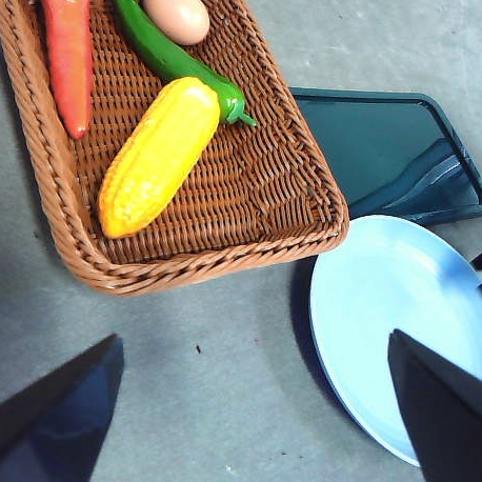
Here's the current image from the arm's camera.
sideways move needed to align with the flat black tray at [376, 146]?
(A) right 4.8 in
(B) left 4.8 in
A
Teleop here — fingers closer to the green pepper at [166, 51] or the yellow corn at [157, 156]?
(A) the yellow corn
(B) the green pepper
A
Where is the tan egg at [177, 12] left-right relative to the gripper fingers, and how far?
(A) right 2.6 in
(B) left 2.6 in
B
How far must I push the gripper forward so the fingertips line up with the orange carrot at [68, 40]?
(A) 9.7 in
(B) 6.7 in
A
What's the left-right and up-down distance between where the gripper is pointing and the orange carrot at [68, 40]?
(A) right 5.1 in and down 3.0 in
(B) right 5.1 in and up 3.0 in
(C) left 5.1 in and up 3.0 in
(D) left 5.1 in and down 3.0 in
C
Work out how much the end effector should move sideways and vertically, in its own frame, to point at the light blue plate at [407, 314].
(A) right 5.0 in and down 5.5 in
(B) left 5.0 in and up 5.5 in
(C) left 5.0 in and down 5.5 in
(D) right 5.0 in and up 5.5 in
A
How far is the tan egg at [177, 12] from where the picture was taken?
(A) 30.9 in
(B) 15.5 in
B
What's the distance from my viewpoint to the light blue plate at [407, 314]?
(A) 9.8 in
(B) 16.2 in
B
